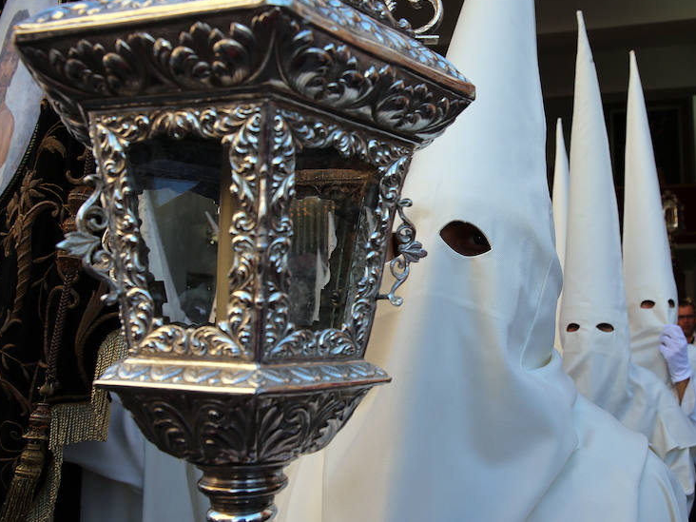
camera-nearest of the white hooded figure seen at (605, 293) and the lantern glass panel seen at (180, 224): lantern glass panel
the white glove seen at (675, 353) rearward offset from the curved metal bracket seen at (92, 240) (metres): 1.5
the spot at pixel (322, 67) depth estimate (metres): 1.2
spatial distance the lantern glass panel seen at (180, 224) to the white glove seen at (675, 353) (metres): 1.7
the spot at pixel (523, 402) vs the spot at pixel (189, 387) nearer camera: spot at pixel (189, 387)
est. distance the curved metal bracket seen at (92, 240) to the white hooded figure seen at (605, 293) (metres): 1.4
